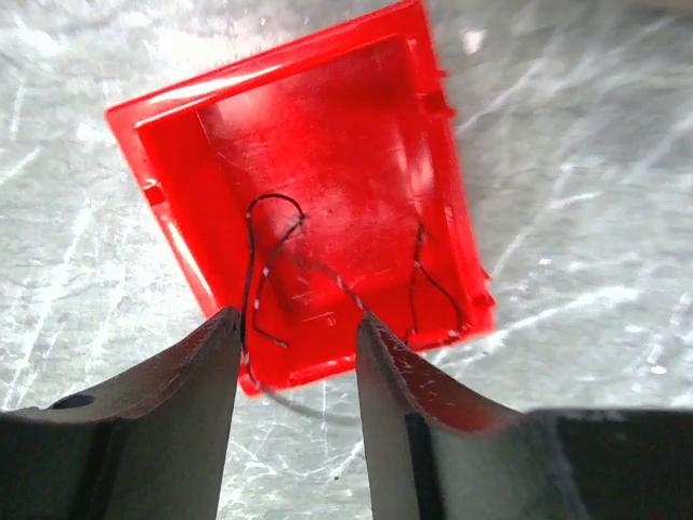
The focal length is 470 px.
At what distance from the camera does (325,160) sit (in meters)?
0.25

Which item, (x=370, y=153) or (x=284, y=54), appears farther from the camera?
(x=370, y=153)

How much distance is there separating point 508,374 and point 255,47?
26.0 centimetres

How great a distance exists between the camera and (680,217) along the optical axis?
28.4 cm

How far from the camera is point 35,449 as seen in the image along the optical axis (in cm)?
4.1

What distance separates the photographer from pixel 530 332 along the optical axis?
312 mm

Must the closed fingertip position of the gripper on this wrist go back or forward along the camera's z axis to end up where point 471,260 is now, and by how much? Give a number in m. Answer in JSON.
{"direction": "forward", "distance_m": 0.051}

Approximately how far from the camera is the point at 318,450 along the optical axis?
0.35 m

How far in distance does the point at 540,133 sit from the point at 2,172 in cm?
29.5

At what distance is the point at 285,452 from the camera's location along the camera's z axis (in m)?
0.35

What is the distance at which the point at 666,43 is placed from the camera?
24.2cm

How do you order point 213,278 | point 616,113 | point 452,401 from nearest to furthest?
point 452,401 < point 213,278 < point 616,113

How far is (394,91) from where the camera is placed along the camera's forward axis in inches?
9.01

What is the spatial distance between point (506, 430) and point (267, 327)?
0.23m

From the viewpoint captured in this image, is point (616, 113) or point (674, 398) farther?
point (674, 398)

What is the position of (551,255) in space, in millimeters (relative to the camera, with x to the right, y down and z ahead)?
(123, -3, 289)

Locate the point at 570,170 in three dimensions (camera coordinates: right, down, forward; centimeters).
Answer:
(12.4, -5.0, 26.7)

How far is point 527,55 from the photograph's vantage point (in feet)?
0.79

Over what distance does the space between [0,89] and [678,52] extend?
1.134ft

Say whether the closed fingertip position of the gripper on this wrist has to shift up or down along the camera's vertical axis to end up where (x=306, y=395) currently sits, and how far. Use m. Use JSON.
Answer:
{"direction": "down", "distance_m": 0.076}

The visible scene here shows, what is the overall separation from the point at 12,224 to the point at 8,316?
6.6 centimetres

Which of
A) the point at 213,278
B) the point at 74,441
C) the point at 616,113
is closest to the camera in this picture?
the point at 74,441

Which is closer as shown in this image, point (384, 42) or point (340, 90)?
point (384, 42)

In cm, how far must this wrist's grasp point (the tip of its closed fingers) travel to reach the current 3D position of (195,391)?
6.4

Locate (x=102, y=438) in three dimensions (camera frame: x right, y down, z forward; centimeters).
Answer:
(-2.7, 1.9, 4.9)

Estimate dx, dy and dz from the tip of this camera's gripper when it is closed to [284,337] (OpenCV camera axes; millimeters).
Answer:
(-22, 28, 130)

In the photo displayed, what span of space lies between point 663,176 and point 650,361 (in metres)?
0.13
